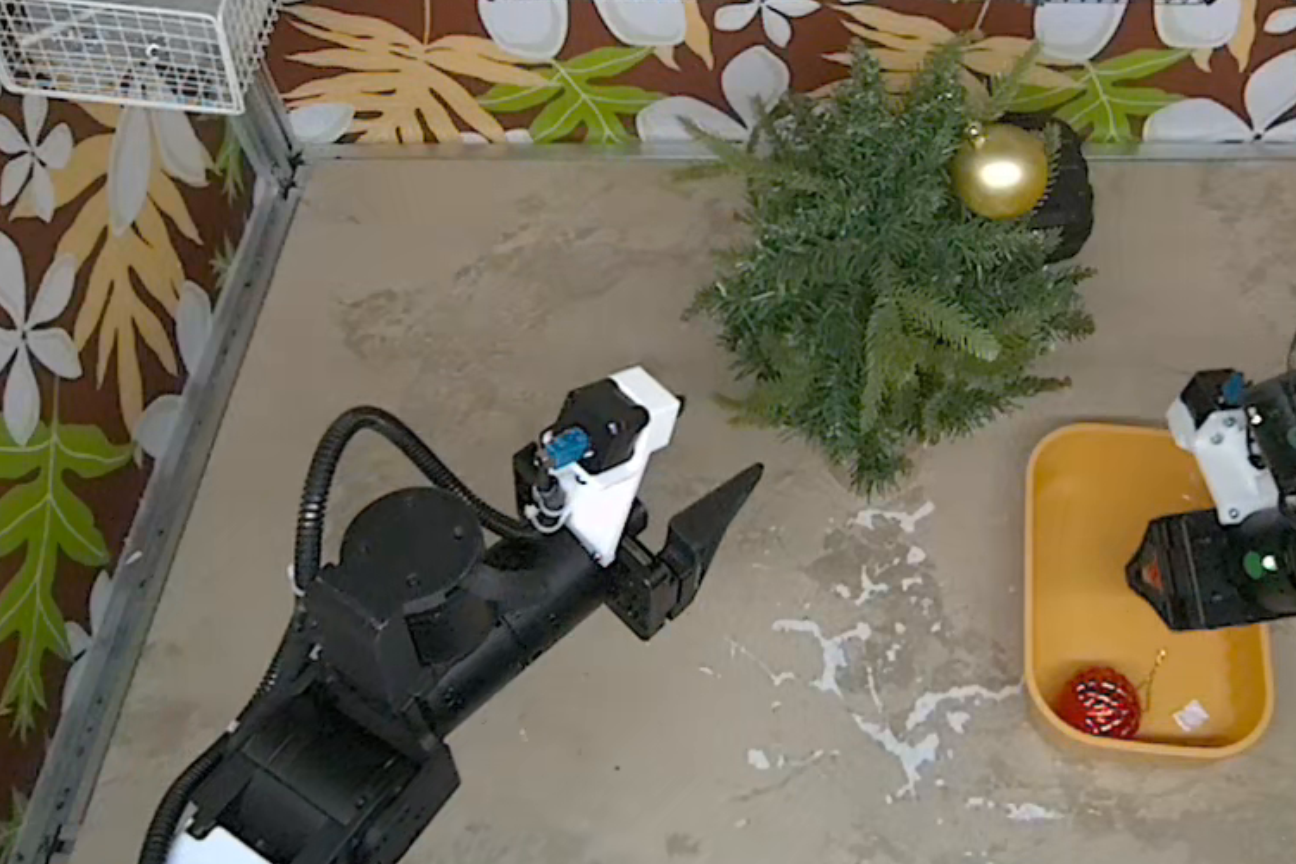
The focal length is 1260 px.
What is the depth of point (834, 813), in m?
0.85
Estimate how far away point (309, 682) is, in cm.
56.3
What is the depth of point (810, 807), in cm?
85.0
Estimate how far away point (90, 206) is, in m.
0.96
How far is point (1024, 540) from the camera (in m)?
0.90
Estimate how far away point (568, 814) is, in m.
0.85
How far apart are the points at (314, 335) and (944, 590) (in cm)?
58.1
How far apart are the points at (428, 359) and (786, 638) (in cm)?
39.7
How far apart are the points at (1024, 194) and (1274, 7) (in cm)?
52.8
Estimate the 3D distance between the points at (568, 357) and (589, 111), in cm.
27.9
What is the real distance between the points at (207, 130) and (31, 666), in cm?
49.1
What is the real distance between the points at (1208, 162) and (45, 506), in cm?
104.3
